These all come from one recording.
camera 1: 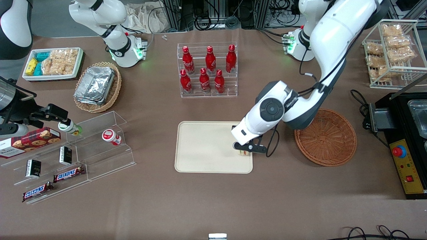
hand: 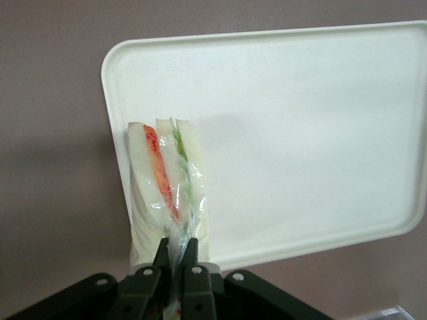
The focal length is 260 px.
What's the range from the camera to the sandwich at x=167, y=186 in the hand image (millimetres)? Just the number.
175
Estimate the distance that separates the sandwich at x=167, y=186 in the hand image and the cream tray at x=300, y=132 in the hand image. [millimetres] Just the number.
195
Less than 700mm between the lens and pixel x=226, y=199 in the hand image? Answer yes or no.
yes
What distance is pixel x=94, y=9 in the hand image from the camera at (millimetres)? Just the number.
244
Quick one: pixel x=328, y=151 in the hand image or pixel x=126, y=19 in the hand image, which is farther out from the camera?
pixel x=328, y=151 in the hand image
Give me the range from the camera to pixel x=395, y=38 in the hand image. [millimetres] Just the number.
301
